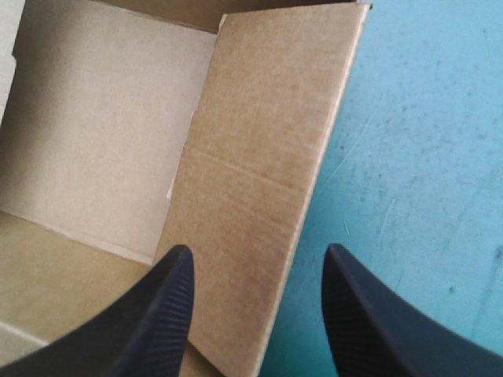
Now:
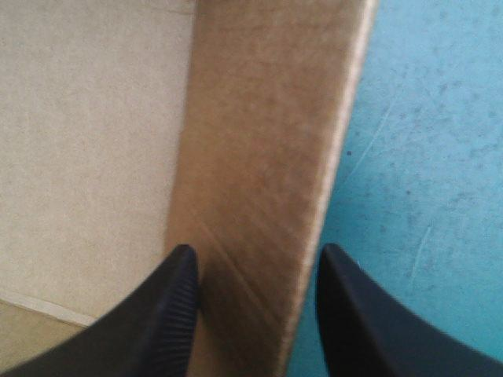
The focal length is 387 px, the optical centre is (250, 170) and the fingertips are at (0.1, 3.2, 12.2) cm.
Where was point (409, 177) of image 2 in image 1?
[381, 165]
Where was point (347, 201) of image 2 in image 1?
[339, 179]
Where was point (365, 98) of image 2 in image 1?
[354, 112]
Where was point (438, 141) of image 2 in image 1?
[401, 142]
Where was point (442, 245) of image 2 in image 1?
[401, 211]
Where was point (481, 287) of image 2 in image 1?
[427, 241]
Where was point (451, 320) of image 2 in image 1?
[407, 265]
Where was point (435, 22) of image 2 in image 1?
[400, 67]
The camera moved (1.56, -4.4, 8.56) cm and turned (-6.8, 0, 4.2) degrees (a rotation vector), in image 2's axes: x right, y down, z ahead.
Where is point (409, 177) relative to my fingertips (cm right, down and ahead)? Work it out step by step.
Same point in image 1: (381, 165)
Lens distortion: small
Without the rotation = (381, 165) rotated by (6.8, 0, -4.2) degrees = (380, 109)
Shift in y = 109 − 177 = -68 px
Pixels from centre = 109 − 170 = -61 px
Depth = (focal length × move down − pixels from centre × move ahead) / shift = (387 × (-4.4) − (-61) × 8.56) / (-68) = (-1702.8 − (-522.16)) / (-68) = -1180.64 / (-68) = 17.4 cm
Right of the camera = (x − centre x) × depth / focal length = (409 − 250) × 17.4 / 387 = 7.1 cm
Down from the camera = (y − centre y) × depth / focal length = (177 − 170) × 17.4 / 387 = 0.3 cm
From the fingertips = (right, down, depth) − fingertips = (7.1, 0.3, 17.4) − (0.1, 3.2, 12.2) = (7.0, -2.9, 5.2) cm
Would the fingertips close on that exact spot? no
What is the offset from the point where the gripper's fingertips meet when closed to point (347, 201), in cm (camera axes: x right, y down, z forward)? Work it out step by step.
Same point in image 1: (339, 179)
Lens distortion: small
Without the rotation = (339, 179) rotated by (6.8, 0, -4.2) degrees = (338, 126)
Shift in y = 126 − 201 = -75 px
Pixels from centre = 126 − 170 = -44 px
Depth = (focal length × move down − pixels from centre × move ahead) / shift = (387 × (-4.4) − (-44) × 8.56) / (-75) = (-1702.8 − (-376.64)) / (-75) = -1326.16 / (-75) = 17.7 cm
Right of the camera = (x − centre x) × depth / focal length = (347 − 250) × 17.7 / 387 = 4.4 cm
Down from the camera = (y − centre y) × depth / focal length = (201 − 170) × 17.7 / 387 = 1.4 cm
From the fingertips = (right, down, depth) − fingertips = (4.4, 1.4, 17.7) − (0.1, 3.2, 12.2) = (4.3, -1.8, 5.5) cm
Would the fingertips close on that exact spot? no
